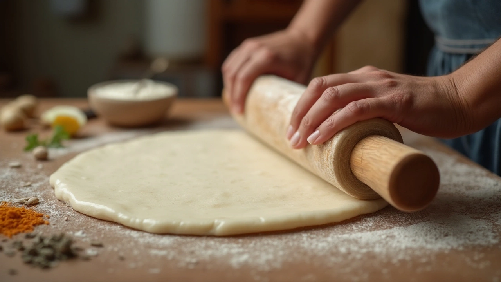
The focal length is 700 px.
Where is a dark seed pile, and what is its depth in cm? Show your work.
Position in the image: (47, 250)
Endpoints: (13, 246), (80, 248)
Size in the image = √((80 - 13)² + (248 - 246)²) = 67 px
True size ≈ 6.2 cm
Distance from the camera = focal length × true size / size in the image = 700 × 6.2 / 67 = 64.8 cm
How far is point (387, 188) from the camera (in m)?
0.65
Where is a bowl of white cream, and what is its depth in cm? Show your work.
Position in the image: (132, 101)
Endpoints: (89, 101), (175, 98)
Size in the image = √((175 - 89)² + (101 - 98)²) = 86 px
True size ≈ 12.9 cm
Distance from the camera = focal length × true size / size in the image = 700 × 12.9 / 86 = 105.0 cm
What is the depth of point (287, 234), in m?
0.69
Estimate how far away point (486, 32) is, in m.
0.85
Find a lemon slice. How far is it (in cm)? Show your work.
Position in the image: (65, 118)
Endpoints: (41, 115), (87, 121)
Size in the image = √((87 - 41)² + (121 - 115)²) = 46 px
True size ≈ 6.5 cm
Distance from the camera = focal length × true size / size in the image = 700 × 6.5 / 46 = 98.9 cm
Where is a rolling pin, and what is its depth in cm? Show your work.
Position in the image: (346, 150)
Endpoints: (223, 92), (435, 194)
Size in the image = √((435 - 223)² + (194 - 92)²) = 235 px
True size ≈ 24.3 cm
Distance from the camera = focal length × true size / size in the image = 700 × 24.3 / 235 = 72.4 cm
